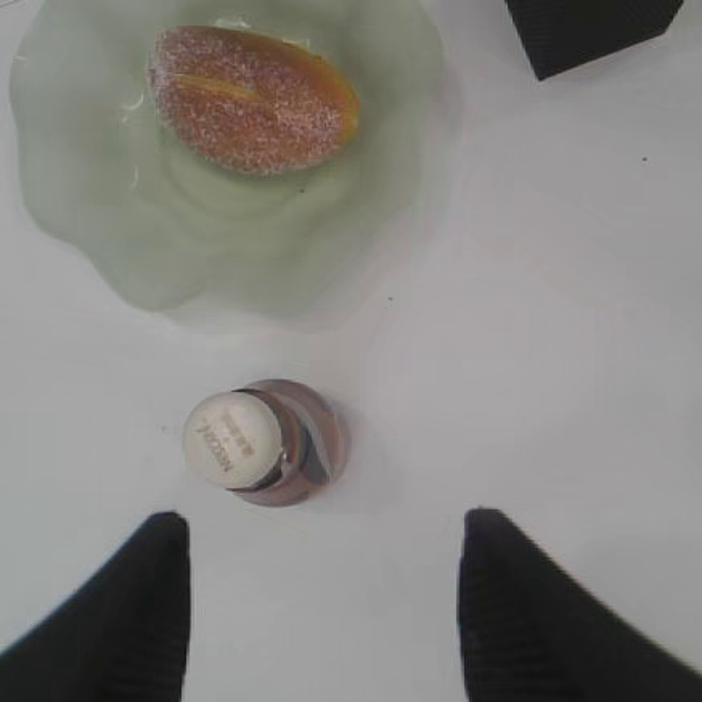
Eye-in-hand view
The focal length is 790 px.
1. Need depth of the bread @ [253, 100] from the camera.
382 millimetres
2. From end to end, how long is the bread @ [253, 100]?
112 millimetres
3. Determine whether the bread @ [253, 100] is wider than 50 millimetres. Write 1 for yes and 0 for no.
1
